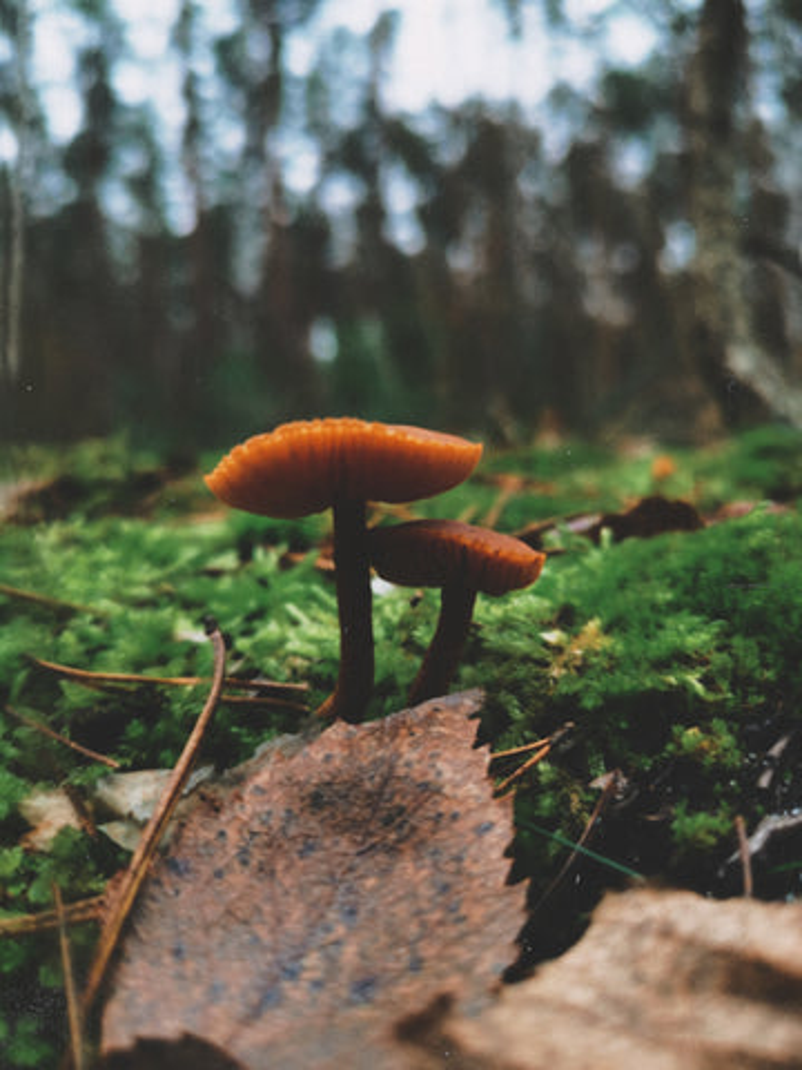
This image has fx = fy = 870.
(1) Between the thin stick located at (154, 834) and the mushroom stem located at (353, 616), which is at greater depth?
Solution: the mushroom stem
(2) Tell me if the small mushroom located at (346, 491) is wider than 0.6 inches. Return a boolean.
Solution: True
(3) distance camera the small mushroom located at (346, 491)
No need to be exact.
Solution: About 5 inches from the camera.
